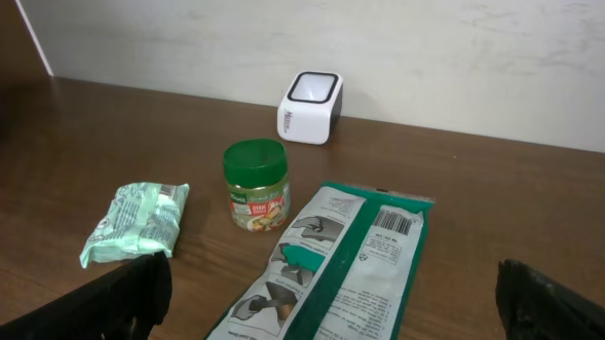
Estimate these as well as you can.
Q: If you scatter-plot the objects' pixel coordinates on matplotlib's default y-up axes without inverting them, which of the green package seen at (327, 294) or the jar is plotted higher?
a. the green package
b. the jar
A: a.
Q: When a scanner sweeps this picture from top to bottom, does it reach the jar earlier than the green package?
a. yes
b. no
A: a.
